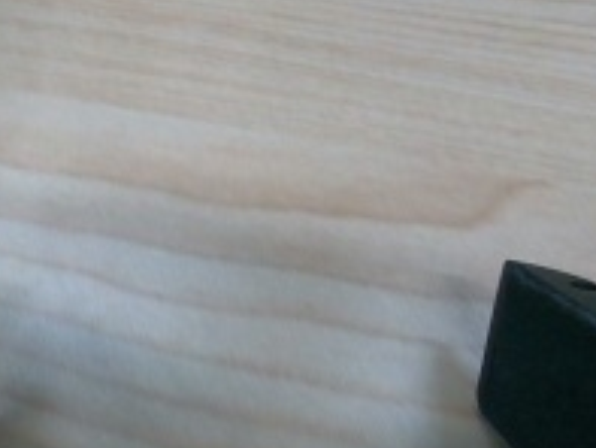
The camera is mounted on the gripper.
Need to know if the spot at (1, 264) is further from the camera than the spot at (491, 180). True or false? false
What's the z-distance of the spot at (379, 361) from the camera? approx. 109 mm
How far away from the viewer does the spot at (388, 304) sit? approx. 115 mm
